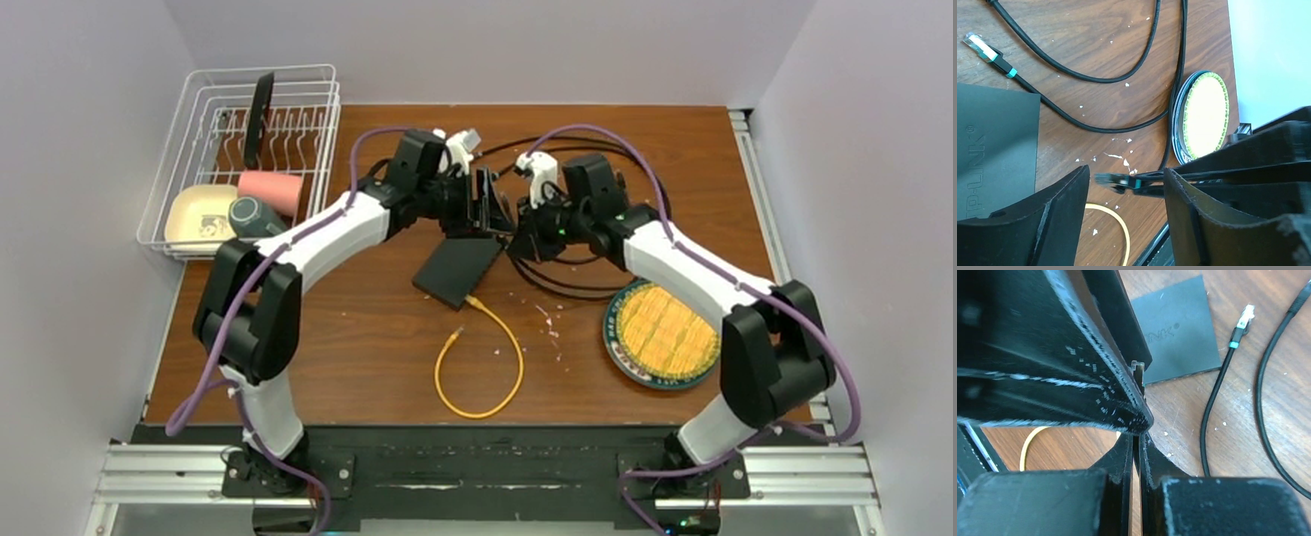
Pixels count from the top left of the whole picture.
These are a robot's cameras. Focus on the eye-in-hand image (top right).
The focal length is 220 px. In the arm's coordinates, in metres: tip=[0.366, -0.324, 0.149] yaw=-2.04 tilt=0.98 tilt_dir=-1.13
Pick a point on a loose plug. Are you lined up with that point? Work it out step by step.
Loose plug: pixel (982, 47)
Where the gripper would land, going straight down: (1047, 144)
Offset right in the picture ~ -0.058 m
Offset up in the picture ~ 0.093 m
Picture right, in the arm's axes = (cos(yaw), sin(yaw)) = (cos(-2.04), sin(-2.04)) = (-0.452, -0.892)
Picture up, in the arm's axes = (-sin(yaw), cos(yaw)) = (0.892, -0.452)
Move = offset right * picture right + offset up * picture up = -0.058 * (-0.452, -0.892) + 0.093 * (0.892, -0.452) = (0.109, 0.010) m
Goal = tip + move = (0.366, -0.324) + (0.109, 0.010) = (0.475, -0.314) m
Length of the move = sqrt(0.109**2 + 0.010**2) = 0.109 m
Lined up (within 0.02 m)? 0.109 >= 0.02, so no
